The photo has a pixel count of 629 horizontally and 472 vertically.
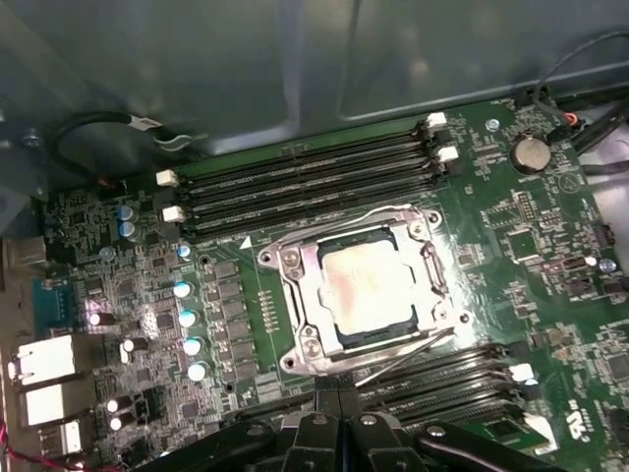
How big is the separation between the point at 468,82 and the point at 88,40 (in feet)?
0.592

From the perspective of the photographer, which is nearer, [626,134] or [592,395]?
[592,395]

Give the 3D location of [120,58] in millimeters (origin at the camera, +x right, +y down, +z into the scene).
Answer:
(-69, -66, 139)

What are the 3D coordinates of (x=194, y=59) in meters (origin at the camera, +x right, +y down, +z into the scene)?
(-0.045, -0.069, 0.148)

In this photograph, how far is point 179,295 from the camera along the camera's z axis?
0.196 m

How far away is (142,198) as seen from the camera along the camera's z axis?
0.214 meters

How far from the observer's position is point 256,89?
0.176 metres

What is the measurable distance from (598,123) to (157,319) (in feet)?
0.935

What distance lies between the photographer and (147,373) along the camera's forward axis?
195mm

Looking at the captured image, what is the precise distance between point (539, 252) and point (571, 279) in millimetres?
22

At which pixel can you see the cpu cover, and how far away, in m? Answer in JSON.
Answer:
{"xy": [296, 296], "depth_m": 0.201}

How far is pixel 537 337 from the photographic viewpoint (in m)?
0.205

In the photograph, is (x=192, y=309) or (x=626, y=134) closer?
(x=192, y=309)

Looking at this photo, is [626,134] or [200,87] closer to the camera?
[200,87]

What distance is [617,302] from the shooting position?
0.210 metres

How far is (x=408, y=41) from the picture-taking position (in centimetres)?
16.6

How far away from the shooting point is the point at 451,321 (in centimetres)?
20.0

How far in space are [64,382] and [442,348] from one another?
17.9 cm
